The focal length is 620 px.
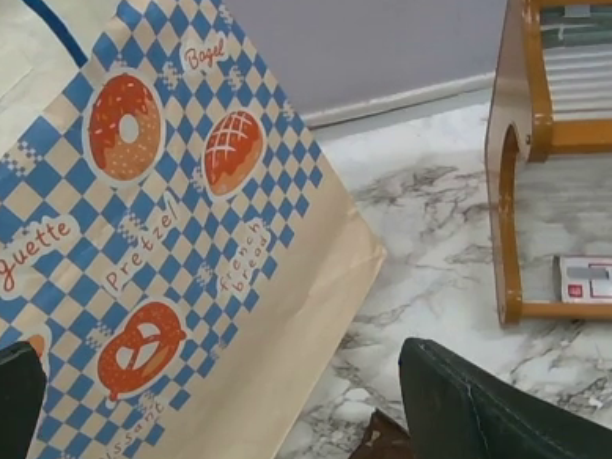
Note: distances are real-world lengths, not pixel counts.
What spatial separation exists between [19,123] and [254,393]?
0.224 metres

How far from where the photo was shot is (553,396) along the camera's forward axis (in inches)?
17.46

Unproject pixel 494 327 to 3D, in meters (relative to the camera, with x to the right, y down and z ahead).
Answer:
(0.143, 0.076, 0.480)

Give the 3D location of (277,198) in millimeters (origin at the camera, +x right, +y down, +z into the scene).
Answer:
(-17, -18, 369)

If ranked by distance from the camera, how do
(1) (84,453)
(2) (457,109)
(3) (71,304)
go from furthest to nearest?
(2) (457,109)
(1) (84,453)
(3) (71,304)

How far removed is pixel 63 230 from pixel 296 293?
0.623 ft

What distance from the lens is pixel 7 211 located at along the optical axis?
0.737 feet

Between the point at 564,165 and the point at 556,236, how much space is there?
0.248 feet

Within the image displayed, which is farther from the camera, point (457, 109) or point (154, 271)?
point (457, 109)

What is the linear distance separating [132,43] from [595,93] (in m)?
0.288

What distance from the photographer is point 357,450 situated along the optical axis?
0.420 metres

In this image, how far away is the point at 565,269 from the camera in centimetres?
47.6

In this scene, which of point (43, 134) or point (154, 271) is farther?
point (154, 271)

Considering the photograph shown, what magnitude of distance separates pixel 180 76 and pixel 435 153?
34.7 centimetres

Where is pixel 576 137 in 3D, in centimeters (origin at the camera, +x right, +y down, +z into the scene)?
(15.6, -5.2, 37.6)

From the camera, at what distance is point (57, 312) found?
25.0 centimetres

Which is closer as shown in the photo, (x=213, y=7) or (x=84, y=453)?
(x=84, y=453)

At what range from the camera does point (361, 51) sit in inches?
23.65

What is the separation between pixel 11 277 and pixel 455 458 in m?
0.188

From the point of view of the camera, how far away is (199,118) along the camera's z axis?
308 mm

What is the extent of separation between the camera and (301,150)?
15.21 inches

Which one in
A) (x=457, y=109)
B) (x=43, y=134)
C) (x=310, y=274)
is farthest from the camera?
(x=457, y=109)

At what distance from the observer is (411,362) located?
0.144 metres
